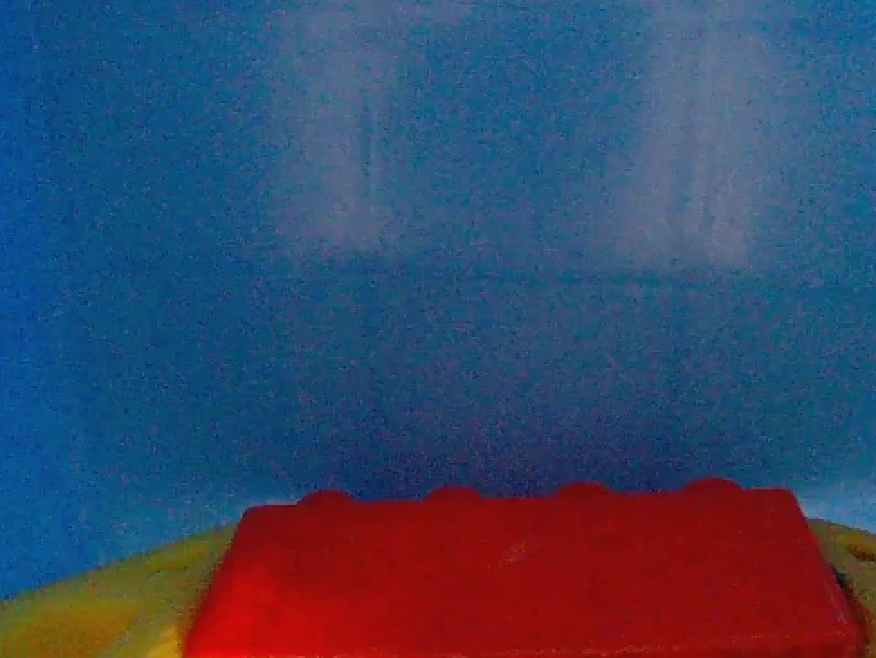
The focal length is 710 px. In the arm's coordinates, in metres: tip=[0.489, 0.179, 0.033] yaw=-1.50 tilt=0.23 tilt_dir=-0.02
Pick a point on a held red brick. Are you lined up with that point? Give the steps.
Held red brick: at (521, 590)
Where the gripper would land: (523, 561)
Error right in the image: about -0.001 m
Error up in the image: about 0.011 m (measured parallel to the ground, though from here the point appears below the landing spot)
Image right, in the arm's axes = (cos(yaw), sin(yaw)) = (cos(-1.50), sin(-1.50)) = (0.071, -0.997)
Image up, in the arm's axes = (-sin(yaw), cos(yaw)) = (0.997, 0.071)
Move = error right * image right + error up * image up = -0.001 * (0.071, -0.997) + 0.011 * (0.997, 0.071) = (0.011, 0.002) m
New position = tip + move = (0.489, 0.179) + (0.011, 0.002) = (0.500, 0.181) m
Distance to move = sqrt(0.011^2 + 0.002^2) = 0.011 m
Lined up (within 0.02 m)? 0.011 < 0.02, so yes
